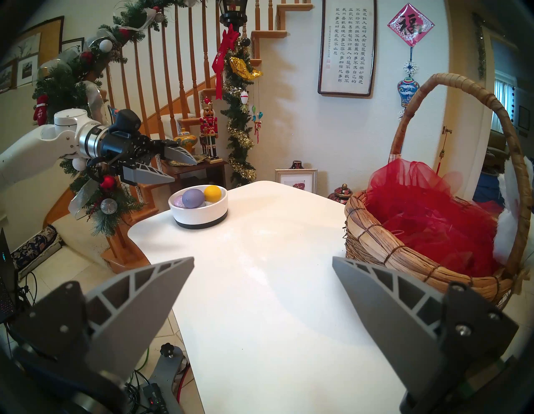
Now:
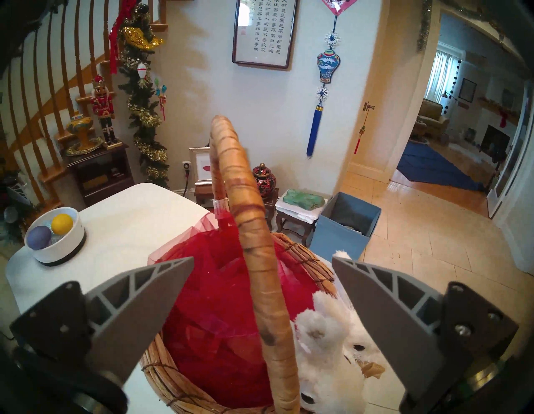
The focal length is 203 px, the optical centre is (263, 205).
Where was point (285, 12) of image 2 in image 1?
[365, 46]
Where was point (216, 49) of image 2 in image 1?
[304, 82]
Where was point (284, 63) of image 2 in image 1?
[366, 92]
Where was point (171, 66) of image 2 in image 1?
[262, 97]
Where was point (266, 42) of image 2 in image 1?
[349, 73]
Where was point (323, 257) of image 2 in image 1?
hidden
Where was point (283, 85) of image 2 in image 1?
[365, 111]
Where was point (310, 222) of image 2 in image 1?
hidden
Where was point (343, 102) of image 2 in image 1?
[425, 124]
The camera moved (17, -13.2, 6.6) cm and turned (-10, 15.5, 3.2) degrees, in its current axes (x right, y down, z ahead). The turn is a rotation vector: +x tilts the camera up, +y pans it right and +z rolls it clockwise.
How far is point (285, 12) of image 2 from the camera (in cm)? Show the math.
Same point in image 1: (365, 46)
Lens distortion: too large to triangulate
Depth ≈ 97.0 cm
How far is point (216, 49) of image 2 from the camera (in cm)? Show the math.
Same point in image 1: (304, 82)
Lens distortion: too large to triangulate
Depth ≈ 114.5 cm
